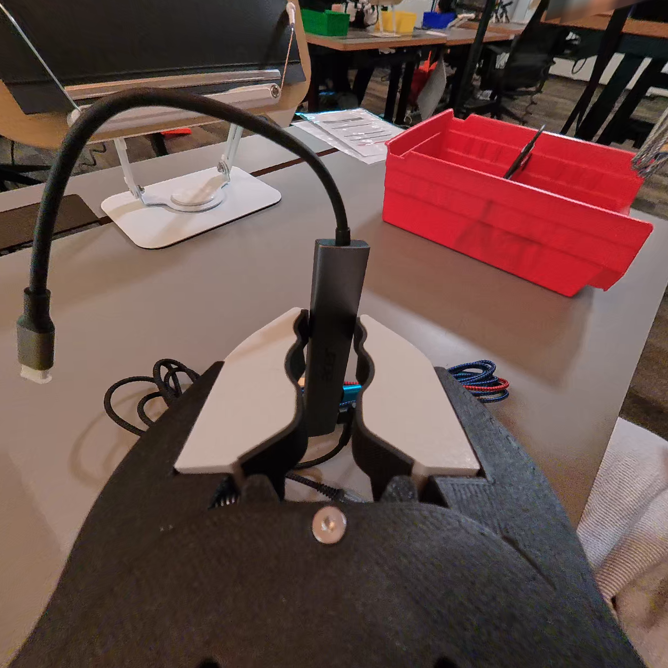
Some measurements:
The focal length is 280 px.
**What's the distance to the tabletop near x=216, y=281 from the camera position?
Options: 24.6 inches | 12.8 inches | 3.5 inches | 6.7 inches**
12.8 inches

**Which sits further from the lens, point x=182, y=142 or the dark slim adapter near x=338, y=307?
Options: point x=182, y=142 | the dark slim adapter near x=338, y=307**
point x=182, y=142

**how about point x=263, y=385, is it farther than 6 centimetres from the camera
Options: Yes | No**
Yes

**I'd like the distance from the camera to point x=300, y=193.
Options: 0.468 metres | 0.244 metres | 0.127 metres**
0.468 metres

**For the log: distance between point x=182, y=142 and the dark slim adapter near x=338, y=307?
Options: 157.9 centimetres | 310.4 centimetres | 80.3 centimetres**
310.4 centimetres

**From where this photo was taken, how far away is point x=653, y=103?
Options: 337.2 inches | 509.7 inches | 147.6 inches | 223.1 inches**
147.6 inches

